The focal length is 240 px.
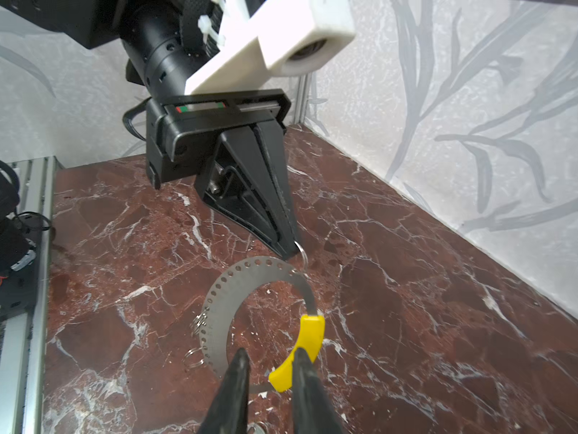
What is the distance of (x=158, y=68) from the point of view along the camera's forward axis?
0.525 ft

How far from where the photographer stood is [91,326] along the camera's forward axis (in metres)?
0.305

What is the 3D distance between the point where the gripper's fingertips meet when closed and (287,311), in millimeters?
283

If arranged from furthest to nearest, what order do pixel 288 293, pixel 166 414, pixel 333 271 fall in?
pixel 333 271
pixel 288 293
pixel 166 414

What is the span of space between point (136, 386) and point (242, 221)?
256 mm

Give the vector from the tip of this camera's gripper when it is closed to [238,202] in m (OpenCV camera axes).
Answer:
(-0.028, -0.061, 0.082)

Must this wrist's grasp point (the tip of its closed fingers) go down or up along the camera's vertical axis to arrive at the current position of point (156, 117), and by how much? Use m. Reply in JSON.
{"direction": "up", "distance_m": 0.100}

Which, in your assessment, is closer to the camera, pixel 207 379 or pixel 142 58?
pixel 142 58

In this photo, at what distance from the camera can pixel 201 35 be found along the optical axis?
16.2 centimetres

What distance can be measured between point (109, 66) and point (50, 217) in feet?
1.114

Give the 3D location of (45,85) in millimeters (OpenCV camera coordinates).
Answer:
(-523, -264, 479)

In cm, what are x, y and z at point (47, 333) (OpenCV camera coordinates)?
(-31.6, 14.2, 29.0)

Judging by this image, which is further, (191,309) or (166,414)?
(191,309)

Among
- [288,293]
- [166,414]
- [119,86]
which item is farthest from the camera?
[119,86]

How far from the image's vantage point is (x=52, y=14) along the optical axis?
137 millimetres

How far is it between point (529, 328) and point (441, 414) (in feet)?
0.720

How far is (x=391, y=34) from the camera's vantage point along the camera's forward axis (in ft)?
1.901

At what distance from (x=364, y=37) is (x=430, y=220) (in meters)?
0.447

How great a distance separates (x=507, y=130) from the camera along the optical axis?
1.550 ft

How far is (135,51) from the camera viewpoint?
0.557 feet

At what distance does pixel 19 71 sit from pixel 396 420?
2.780ft

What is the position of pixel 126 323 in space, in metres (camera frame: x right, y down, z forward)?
(-0.224, 0.137, 0.315)

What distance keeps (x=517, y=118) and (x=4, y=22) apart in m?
0.929

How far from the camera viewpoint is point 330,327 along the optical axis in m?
0.357

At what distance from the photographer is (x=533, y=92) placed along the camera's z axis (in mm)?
436

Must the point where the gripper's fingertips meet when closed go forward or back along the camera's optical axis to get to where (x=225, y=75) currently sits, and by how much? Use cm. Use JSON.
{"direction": "forward", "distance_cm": 3.9}

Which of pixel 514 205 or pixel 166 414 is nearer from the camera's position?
pixel 166 414
